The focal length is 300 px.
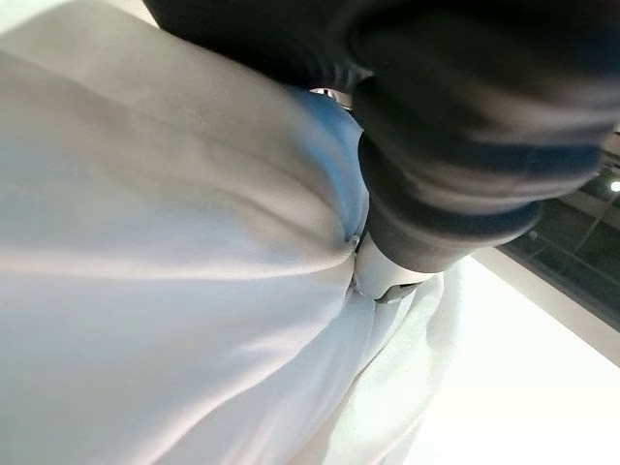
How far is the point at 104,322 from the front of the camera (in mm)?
104

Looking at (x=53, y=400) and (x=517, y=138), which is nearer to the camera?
(x=517, y=138)

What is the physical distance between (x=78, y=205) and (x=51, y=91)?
0.037 metres

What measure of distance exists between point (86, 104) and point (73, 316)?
0.069m

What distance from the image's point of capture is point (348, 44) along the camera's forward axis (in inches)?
2.46

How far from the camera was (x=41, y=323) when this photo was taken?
94 millimetres

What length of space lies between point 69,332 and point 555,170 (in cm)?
14.5

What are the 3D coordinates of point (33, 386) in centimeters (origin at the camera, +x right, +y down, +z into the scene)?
(-8.7, 4.0, 9.0)

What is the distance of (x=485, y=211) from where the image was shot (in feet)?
0.283

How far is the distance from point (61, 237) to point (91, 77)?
0.172ft

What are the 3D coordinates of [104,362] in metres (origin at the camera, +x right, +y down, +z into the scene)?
(-0.074, 0.038, 0.103)

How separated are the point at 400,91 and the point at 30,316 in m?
0.123

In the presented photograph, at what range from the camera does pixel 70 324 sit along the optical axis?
0.099 metres

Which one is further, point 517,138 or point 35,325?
point 35,325

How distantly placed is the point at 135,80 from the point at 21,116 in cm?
3.5

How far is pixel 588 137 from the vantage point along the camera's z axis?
60 millimetres

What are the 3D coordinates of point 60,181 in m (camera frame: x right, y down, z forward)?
(-0.082, -0.022, 0.094)

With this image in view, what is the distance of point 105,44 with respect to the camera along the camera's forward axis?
0.096 m

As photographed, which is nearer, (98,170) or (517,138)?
(517,138)

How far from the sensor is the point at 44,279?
9.5cm

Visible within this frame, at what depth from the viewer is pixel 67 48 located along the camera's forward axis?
9.4 cm
